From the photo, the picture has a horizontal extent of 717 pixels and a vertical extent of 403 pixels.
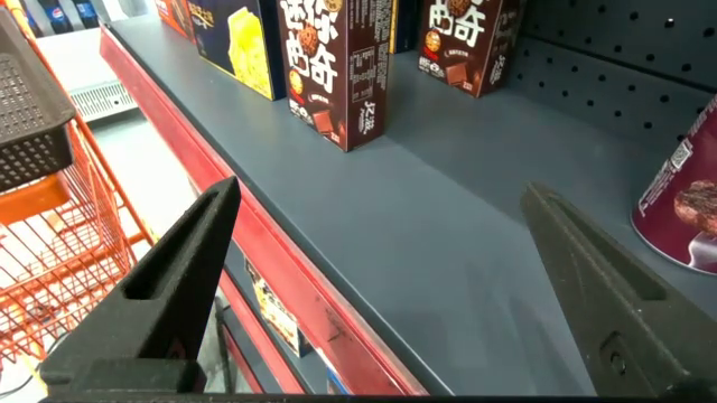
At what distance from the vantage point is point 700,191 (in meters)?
0.21

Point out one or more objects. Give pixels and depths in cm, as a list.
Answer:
- dark red can (686, 207): 22.0 cm

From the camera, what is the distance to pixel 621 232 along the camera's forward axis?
25.7 centimetres

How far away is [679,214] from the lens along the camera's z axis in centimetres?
22.3
